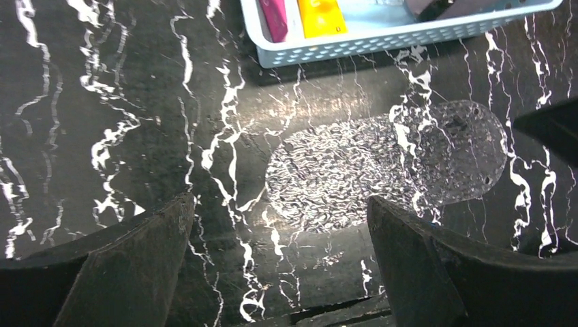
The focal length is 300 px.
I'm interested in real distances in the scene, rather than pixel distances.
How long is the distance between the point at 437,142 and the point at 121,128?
349mm

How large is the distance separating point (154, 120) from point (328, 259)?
0.240m

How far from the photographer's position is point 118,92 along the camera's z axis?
0.296 metres

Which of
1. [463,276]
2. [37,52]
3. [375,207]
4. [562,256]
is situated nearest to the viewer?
[463,276]

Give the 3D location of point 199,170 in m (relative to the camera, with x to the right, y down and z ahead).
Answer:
(-0.088, 0.004, 0.309)

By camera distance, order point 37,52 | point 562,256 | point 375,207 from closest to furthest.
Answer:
point 375,207 < point 37,52 < point 562,256

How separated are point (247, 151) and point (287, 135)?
0.047 m

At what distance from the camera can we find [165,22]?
0.300m

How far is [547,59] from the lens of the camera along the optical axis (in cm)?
36.2

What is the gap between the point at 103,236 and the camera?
90 millimetres

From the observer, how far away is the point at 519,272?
5.4cm

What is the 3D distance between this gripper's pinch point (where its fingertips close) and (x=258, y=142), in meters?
0.175

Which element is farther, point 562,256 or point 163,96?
point 562,256

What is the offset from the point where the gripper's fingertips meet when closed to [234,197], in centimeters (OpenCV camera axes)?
(-5.0, 1.5, 16.6)

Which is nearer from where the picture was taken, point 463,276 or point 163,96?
point 463,276

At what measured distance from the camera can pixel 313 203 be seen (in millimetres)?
327

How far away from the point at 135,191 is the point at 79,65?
0.450ft

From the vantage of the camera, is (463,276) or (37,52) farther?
(37,52)

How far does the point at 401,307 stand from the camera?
10.7 cm

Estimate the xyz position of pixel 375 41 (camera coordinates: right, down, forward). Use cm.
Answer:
(8.8, -11.9, 27.9)

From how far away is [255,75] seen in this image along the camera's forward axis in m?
0.314

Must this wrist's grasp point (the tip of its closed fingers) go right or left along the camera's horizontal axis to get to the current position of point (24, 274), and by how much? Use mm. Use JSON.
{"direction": "left", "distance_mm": 45}

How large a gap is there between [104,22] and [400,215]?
1.084 feet

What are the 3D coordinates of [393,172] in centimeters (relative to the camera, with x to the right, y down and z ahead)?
(12.7, 0.6, 33.9)

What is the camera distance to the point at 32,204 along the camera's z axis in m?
0.289

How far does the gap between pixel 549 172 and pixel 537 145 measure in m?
0.038

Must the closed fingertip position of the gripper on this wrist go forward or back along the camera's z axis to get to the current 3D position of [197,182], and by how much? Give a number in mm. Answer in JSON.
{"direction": "forward", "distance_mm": 160}
